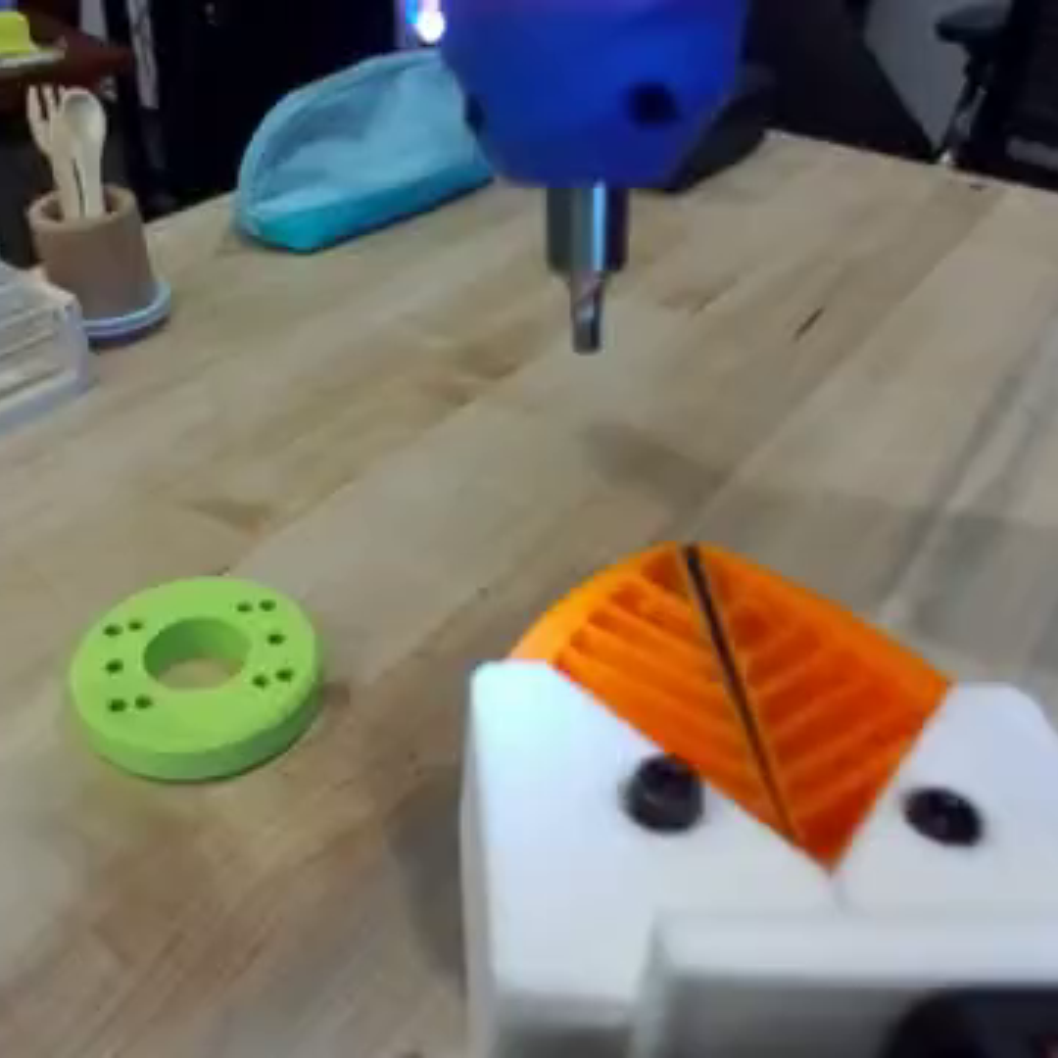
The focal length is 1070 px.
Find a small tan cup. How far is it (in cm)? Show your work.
Location: (92, 251)
Endpoints: (43, 263), (146, 242)
Size in pixels = √((146 - 43)² + (263 - 242)²) = 105 px
Physical size ≈ 5.7 cm
Depth = focal length × physical size / size in pixels = 1070 × 5.7 / 105 = 58.1 cm
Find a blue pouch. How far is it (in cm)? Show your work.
Location: (360, 151)
Endpoints: (319, 82), (375, 227)
Size in pixels = √((375 - 319)² + (227 - 82)²) = 155 px
Physical size ≈ 9.7 cm
Depth = focal length × physical size / size in pixels = 1070 × 9.7 / 155 = 67.0 cm
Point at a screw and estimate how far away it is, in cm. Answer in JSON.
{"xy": [659, 789], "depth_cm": 11.5}
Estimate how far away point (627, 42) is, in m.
0.128
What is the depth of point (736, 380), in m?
0.587
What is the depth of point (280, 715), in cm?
36.3
